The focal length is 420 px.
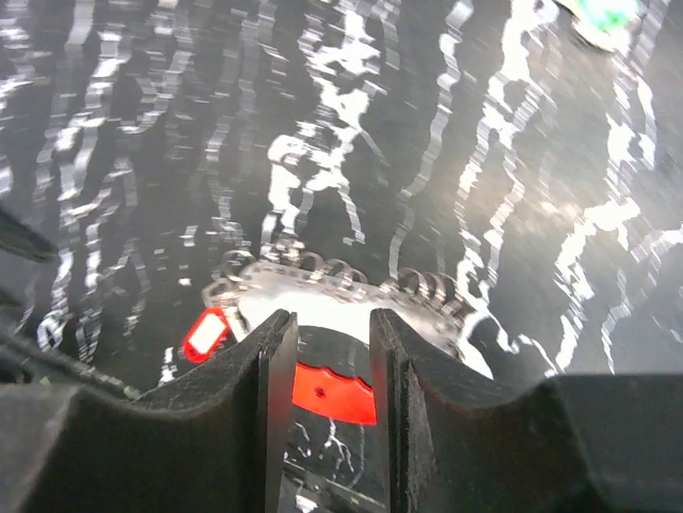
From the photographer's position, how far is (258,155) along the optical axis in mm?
292

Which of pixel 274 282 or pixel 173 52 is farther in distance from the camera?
pixel 173 52

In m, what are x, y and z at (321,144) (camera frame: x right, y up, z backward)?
(-0.013, 0.076, -0.275)

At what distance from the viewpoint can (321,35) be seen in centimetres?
27.6

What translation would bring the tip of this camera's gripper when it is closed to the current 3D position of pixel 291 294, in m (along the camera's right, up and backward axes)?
(-0.026, -0.006, -0.133)

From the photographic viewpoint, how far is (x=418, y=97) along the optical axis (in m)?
0.253

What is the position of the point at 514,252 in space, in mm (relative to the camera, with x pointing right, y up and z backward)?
(97, 4, -234)

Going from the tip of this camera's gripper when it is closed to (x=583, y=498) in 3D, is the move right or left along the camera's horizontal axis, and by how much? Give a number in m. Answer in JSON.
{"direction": "right", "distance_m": 0.030}

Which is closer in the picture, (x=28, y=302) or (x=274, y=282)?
(x=274, y=282)

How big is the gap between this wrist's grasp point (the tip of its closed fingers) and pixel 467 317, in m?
0.125

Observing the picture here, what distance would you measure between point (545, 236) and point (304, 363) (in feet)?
0.548

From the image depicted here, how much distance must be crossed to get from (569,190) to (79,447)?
0.244m

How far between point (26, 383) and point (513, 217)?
0.433 m

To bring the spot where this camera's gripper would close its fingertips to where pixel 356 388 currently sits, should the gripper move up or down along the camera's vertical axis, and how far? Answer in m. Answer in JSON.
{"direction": "down", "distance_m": 0.064}

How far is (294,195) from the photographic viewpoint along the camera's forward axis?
0.282 meters

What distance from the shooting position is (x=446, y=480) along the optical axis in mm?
70

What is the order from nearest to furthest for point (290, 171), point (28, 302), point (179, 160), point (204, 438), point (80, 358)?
point (204, 438) → point (290, 171) → point (179, 160) → point (80, 358) → point (28, 302)

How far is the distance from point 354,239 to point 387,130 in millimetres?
70

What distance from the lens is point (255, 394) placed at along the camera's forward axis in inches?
3.59

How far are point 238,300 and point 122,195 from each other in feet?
0.455

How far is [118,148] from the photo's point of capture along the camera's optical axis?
1.110ft

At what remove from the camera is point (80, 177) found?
0.353 metres

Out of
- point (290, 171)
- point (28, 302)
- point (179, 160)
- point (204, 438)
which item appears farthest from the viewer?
point (28, 302)

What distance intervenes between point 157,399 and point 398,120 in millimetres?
226

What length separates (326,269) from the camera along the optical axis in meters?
0.274

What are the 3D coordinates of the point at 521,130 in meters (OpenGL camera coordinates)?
(0.100, 0.072, -0.233)

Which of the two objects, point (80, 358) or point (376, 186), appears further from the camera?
point (80, 358)
